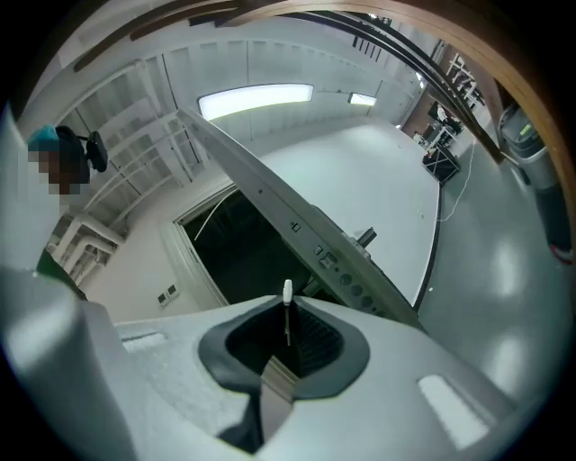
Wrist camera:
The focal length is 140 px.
depth from camera for point 185,136
[1] 35.3 inches
[2] 61.0 inches
1
What's the camera depth reading for point 218,200?
[1] 44.7 inches
[2] 78.6 inches
1
What's the depth of point 381,217 in this frame?
[1] 24.7 inches
[2] 48.2 inches
2
Let me check the distance from point 196,214 to point 381,217.
[1] 69.5 inches
[2] 32.1 inches
1
Does point 186,185 sit beyond the 110 inches mark from the camera?
[1] No
[2] Yes
1
How far from the camera would you say point 365,224 is?
[1] 45.9 inches
[2] 121.5 inches
[3] 74.7 inches
1
distance camera point 350,216
[1] 46.5 inches
[2] 74.7 inches
1
